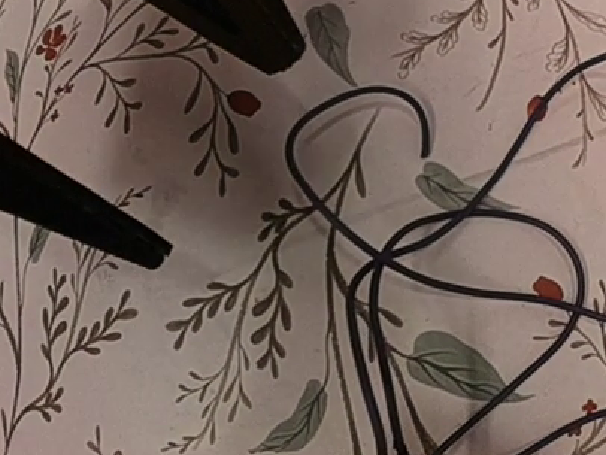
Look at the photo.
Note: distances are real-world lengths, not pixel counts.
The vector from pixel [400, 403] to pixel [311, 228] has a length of 5cm.
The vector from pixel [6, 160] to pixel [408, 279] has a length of 9cm.
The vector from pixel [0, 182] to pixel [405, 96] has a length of 10cm.
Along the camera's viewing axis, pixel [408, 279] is 13cm out.
